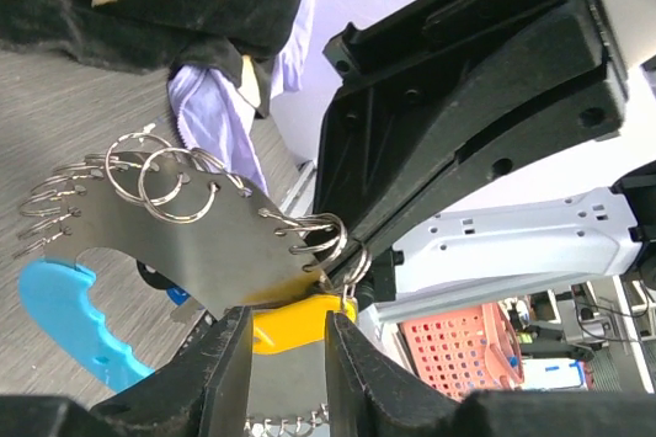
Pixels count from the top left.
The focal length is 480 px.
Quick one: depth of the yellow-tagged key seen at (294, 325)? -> About 0.179 m
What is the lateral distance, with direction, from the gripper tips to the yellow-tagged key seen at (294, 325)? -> Right: 0.003 m
